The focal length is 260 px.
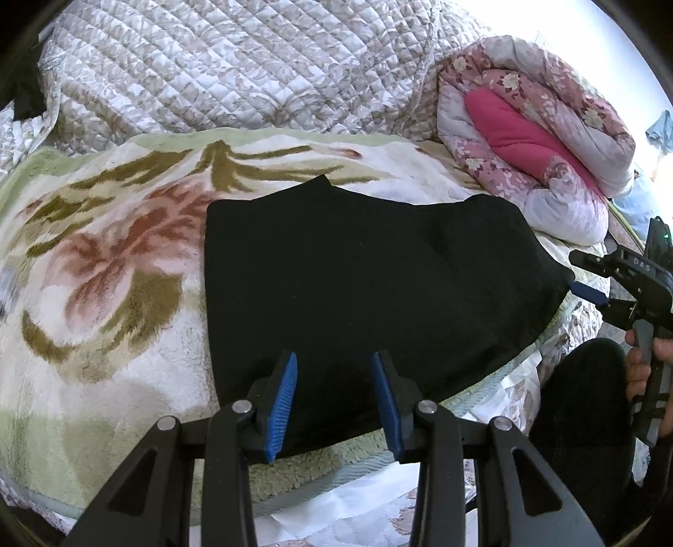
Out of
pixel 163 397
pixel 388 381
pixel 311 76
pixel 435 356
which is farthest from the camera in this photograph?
pixel 311 76

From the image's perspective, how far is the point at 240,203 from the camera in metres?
0.21

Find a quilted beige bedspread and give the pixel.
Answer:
(231, 67)

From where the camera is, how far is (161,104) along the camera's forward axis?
28.4 centimetres

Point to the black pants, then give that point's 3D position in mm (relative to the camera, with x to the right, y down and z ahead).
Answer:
(357,286), at (17, -2, 178)

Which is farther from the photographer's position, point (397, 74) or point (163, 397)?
point (397, 74)

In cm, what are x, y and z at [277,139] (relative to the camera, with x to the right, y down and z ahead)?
(-8.2, -22.4, 33.6)

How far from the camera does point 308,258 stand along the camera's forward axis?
0.606 ft

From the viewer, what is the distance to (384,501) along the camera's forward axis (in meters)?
0.11

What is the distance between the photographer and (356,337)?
153 millimetres

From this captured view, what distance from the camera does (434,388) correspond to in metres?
0.15

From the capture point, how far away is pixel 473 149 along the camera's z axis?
0.44 meters

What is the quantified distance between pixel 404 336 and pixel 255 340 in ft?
0.30

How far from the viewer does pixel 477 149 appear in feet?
1.44

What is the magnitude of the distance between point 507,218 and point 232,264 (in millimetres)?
329

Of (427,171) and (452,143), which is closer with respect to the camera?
(427,171)

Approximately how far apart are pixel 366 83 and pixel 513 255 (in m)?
0.43

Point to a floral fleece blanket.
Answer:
[104,261]

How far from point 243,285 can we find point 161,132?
0.39 metres

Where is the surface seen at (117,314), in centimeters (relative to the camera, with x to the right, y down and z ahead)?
(-15.3, 1.8, 13.7)

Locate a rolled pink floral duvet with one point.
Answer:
(538, 135)
